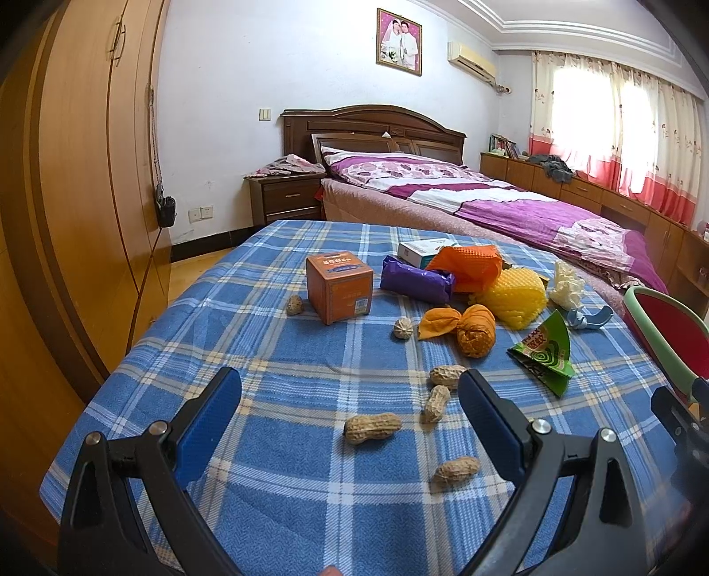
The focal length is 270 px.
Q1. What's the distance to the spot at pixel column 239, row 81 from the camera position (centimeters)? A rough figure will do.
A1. 134 cm.

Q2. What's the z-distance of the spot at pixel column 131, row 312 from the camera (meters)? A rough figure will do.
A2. 0.53 m.

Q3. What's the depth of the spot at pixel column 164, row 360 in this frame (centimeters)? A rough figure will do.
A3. 18 cm.

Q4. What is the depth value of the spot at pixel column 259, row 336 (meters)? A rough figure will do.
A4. 0.21 m.

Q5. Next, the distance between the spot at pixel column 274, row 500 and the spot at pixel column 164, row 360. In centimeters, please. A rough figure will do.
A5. 14 cm.

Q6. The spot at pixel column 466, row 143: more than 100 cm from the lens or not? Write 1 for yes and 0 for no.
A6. 1

